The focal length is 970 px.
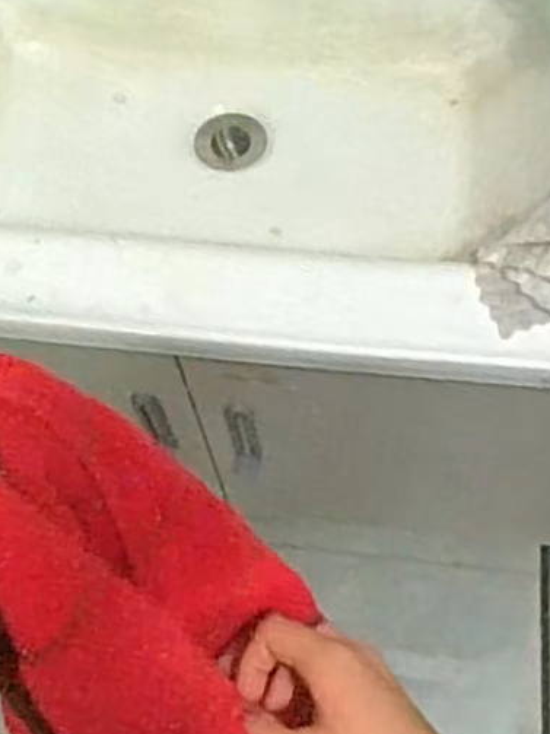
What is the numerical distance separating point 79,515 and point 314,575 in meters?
1.084

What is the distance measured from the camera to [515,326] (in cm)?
58.0

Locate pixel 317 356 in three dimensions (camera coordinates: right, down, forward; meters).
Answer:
(0.027, -0.007, 0.612)

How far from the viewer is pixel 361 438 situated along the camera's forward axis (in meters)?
1.335

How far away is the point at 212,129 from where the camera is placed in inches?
32.32

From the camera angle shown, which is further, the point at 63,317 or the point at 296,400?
the point at 296,400

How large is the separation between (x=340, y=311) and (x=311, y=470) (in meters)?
0.742

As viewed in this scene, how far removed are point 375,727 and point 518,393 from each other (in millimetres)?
920

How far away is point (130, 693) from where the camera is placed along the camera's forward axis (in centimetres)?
34.4

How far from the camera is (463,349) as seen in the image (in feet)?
1.931

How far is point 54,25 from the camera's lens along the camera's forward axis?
32.92 inches

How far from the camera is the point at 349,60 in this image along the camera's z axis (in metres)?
0.806

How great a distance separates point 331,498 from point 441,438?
0.169 meters

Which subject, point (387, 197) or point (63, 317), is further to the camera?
point (387, 197)

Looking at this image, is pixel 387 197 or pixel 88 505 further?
pixel 387 197

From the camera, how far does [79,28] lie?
0.841 meters

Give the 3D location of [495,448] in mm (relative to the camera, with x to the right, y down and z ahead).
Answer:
(293, 107, 1307)

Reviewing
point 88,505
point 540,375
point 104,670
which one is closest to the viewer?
point 88,505

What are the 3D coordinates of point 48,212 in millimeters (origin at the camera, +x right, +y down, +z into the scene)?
(-181, -124, 770)

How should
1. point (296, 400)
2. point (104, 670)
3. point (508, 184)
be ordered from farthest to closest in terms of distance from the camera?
point (296, 400) > point (508, 184) > point (104, 670)

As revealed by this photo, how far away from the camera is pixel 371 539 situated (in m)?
1.344

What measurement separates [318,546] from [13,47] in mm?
789

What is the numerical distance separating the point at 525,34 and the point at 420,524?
0.764m
